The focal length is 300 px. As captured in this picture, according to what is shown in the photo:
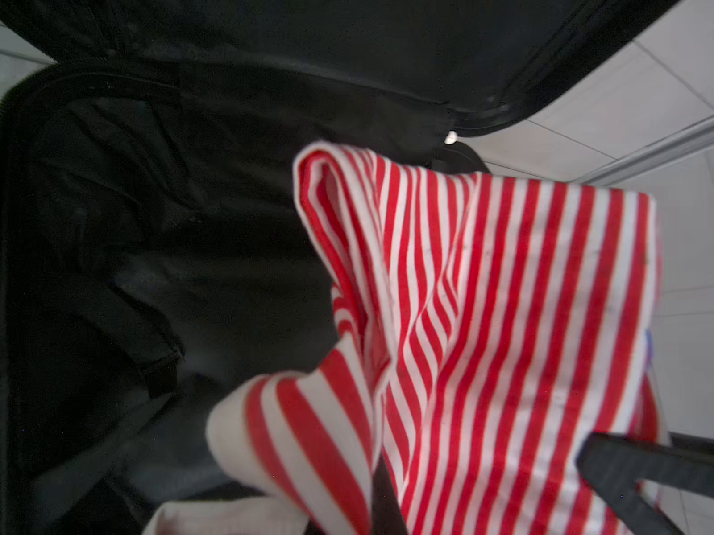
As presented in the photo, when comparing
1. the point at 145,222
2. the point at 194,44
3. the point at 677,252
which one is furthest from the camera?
the point at 677,252

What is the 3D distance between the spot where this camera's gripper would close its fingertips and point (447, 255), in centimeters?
9.1

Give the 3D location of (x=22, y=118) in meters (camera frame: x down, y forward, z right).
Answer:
(-0.072, 0.154, -0.172)

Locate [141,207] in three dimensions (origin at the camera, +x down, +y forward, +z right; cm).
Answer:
(-4.0, 21.3, -15.4)

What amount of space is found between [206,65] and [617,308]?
0.26 meters

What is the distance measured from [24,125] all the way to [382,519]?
23.3 centimetres

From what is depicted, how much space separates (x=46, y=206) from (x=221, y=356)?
0.14m

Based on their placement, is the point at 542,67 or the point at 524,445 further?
the point at 542,67

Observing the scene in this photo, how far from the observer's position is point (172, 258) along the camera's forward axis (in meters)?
0.23

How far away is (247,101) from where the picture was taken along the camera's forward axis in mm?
209

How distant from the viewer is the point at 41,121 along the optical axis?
16.1 centimetres

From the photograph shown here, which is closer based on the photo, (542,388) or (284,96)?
(542,388)

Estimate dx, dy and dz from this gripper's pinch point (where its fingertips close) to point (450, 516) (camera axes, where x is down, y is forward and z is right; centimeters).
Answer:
(5.3, 4.3, 4.6)

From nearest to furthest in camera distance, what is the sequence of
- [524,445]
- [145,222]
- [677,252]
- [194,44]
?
[524,445] → [194,44] → [145,222] → [677,252]

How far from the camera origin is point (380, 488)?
0.07 m

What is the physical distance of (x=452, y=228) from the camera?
14.3 cm

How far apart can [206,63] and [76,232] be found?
130 millimetres

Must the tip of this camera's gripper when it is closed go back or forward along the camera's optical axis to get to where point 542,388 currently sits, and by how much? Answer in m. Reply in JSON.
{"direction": "forward", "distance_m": 0.036}

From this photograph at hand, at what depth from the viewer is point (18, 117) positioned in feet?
0.50

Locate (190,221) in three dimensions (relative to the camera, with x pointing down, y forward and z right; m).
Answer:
(-0.034, 0.238, -0.133)

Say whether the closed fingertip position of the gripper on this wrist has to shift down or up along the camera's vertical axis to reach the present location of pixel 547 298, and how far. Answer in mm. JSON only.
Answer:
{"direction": "up", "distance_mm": 42}

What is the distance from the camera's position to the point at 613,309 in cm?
12.2

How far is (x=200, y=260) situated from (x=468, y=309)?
0.668ft

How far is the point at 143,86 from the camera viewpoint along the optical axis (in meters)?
0.18

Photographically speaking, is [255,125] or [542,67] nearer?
[255,125]

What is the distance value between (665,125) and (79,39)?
668mm

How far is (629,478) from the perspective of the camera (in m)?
0.11
